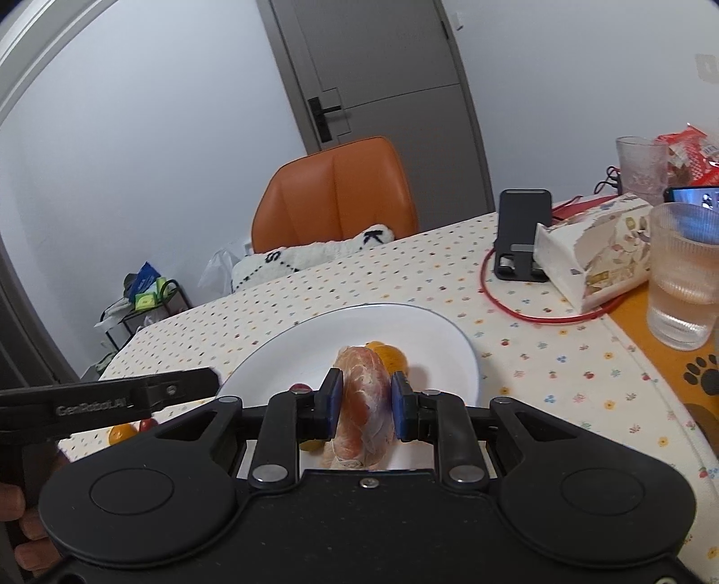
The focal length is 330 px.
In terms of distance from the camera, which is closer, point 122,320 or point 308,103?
point 308,103

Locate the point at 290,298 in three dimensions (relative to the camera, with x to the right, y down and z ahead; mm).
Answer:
(-114, 3, 471)

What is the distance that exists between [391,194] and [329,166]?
23.4 centimetres

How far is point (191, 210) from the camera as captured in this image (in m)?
1.65

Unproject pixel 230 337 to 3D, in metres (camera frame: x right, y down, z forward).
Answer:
(-0.188, 0.055, 0.424)

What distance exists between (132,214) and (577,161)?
2.22 metres

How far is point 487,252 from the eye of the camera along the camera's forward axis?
419mm

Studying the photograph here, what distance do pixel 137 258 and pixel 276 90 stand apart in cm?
131.2

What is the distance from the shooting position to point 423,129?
1.55m

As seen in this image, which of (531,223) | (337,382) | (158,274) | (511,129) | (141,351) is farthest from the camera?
(158,274)

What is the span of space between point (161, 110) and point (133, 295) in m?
1.08

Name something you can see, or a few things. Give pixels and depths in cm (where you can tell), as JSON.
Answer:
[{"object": "white plate", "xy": [423, 328], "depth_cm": 26.8}, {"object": "bench", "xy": [562, 373], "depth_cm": 21.8}, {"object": "orange", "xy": [390, 355]}]

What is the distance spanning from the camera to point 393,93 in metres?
1.45

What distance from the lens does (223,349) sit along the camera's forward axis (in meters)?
0.40

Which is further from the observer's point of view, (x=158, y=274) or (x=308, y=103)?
(x=158, y=274)

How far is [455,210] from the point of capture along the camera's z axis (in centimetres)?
176.9

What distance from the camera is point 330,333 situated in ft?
1.02

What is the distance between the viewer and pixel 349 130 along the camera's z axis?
5.022 feet
